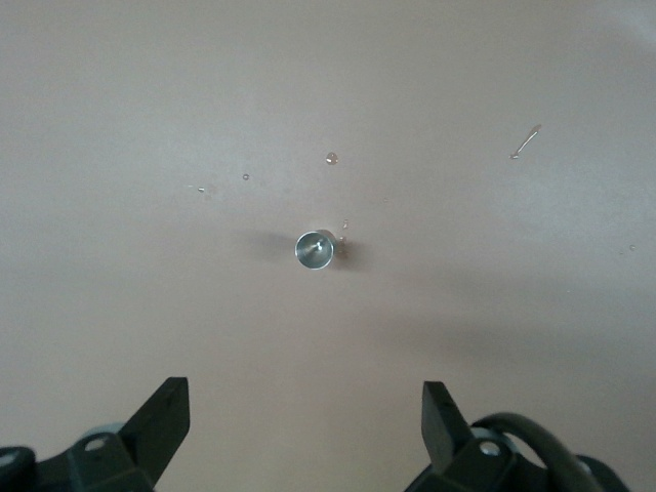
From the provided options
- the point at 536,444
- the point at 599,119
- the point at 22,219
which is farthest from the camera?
the point at 22,219

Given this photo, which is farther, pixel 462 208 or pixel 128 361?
pixel 128 361

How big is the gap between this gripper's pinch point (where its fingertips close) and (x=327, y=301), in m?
0.46

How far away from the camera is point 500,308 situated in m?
0.61

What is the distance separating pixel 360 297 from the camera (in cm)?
62.1

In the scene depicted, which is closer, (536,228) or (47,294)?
(536,228)

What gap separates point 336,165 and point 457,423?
51.8 cm

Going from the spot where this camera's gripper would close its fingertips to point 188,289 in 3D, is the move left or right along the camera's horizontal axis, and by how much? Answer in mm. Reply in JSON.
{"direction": "left", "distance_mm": 218}

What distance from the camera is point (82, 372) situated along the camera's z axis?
65.7 centimetres

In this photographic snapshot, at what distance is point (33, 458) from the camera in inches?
4.18

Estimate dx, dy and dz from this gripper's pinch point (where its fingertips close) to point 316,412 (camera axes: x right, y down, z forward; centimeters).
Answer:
(-1.4, 20.1, 47.9)

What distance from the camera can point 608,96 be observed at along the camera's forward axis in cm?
57.1

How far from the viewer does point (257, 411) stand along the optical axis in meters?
0.65

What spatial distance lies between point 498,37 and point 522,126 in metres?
0.13

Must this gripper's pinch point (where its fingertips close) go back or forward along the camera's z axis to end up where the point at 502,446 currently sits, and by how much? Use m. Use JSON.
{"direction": "back", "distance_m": 0.061}

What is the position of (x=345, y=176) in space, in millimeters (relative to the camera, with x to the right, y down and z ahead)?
(22, -111, 603)

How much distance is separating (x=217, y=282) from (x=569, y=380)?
574 mm

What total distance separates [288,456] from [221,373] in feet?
0.58

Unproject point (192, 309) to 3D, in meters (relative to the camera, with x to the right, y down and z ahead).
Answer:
(-0.223, 0.094, 0.636)

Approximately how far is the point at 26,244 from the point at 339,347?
534mm

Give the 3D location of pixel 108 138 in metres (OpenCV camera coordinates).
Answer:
(-0.348, -0.174, 0.615)

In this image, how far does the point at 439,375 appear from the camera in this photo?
0.63m

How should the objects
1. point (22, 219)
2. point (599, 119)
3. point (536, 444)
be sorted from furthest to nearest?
point (22, 219) > point (599, 119) > point (536, 444)

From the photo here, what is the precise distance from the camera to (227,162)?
2.000 ft

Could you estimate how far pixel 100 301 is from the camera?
2.108 feet

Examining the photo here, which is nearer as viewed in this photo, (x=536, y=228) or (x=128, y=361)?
(x=536, y=228)

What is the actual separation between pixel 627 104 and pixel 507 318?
356 millimetres
